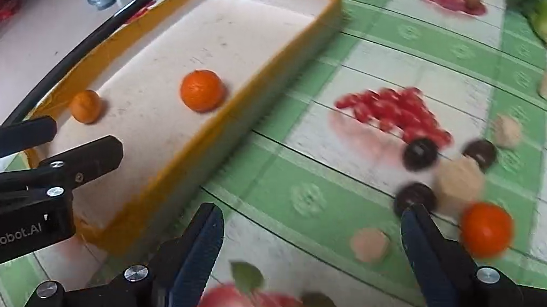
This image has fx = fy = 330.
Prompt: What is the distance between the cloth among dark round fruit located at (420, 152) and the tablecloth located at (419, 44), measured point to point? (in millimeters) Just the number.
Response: 139

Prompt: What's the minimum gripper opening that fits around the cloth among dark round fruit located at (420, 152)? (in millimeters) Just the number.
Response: 26

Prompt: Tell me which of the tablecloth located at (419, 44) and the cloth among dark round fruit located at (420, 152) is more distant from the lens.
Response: tablecloth

